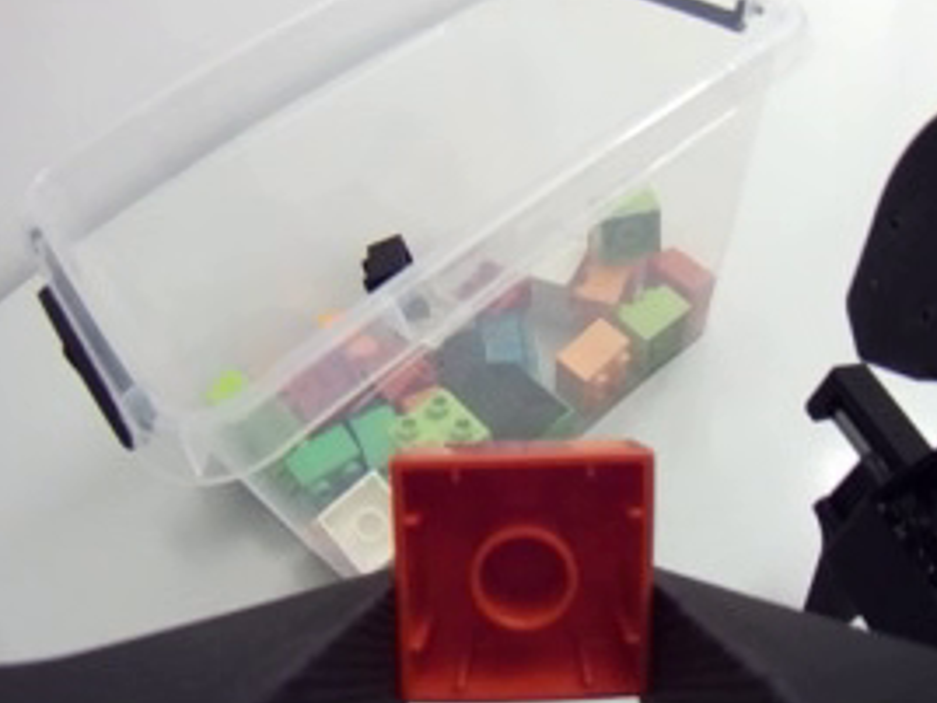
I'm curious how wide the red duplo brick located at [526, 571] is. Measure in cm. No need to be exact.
about 3cm
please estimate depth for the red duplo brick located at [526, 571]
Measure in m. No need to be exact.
about 0.10m
